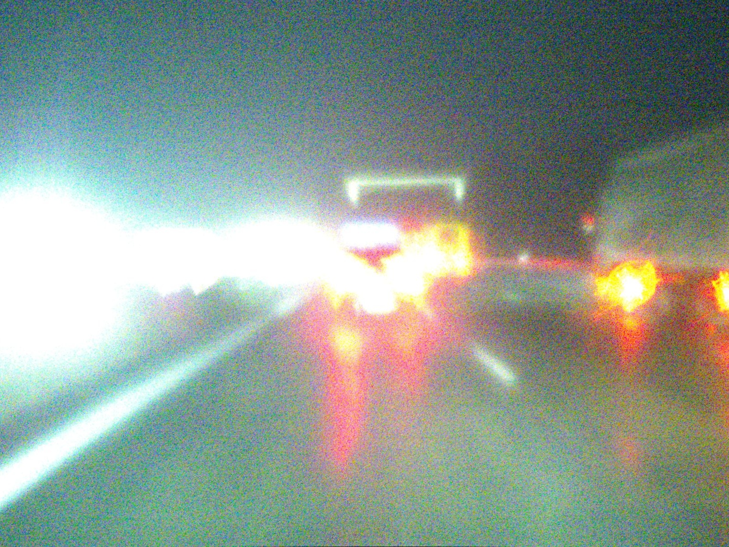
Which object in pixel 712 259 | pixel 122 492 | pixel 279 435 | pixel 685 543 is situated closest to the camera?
pixel 685 543

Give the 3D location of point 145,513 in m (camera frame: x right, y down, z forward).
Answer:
(-1.26, 1.36, 8.96)

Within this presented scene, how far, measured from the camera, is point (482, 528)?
8663 millimetres

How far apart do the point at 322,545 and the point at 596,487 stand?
2.35 m

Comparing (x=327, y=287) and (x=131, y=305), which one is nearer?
(x=131, y=305)

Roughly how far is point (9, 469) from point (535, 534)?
145 inches

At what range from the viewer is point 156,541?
836 centimetres

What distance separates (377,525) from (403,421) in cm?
507

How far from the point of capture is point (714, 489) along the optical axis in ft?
32.7

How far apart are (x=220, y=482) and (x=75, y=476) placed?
1013 mm

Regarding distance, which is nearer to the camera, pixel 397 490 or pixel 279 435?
pixel 397 490

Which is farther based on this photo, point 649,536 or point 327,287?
point 327,287

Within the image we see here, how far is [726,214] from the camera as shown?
2655 cm

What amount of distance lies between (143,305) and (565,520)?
1432 centimetres

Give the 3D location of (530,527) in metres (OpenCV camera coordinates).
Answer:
(0.95, 1.44, 8.91)

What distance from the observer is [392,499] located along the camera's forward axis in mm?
9588

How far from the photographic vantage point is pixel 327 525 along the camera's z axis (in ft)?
28.5

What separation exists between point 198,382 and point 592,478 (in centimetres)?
895

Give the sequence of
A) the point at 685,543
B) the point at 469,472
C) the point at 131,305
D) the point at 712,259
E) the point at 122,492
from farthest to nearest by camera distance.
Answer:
the point at 712,259 → the point at 131,305 → the point at 469,472 → the point at 122,492 → the point at 685,543

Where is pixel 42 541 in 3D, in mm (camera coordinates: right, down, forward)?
(-1700, 1402, 8247)

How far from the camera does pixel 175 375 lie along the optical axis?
58.7 feet

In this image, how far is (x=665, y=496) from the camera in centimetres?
973

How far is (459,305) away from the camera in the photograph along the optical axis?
30.9 m
